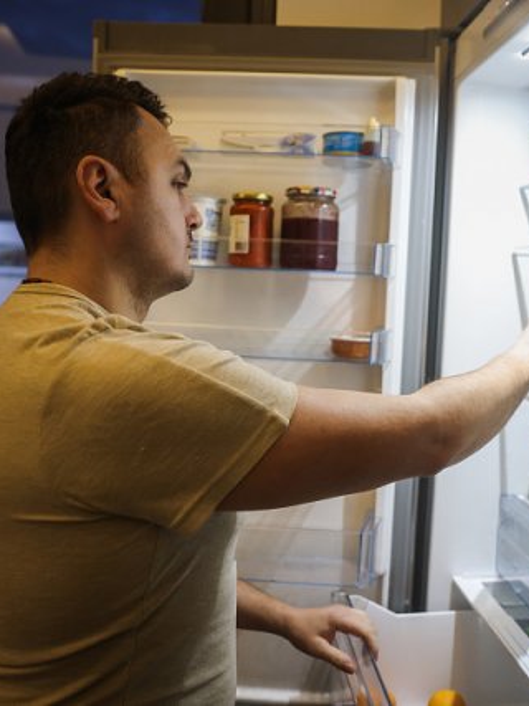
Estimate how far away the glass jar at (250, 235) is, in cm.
155.2
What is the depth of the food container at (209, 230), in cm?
155.7
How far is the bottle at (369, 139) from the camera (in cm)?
151.2
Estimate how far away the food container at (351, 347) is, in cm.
152.8
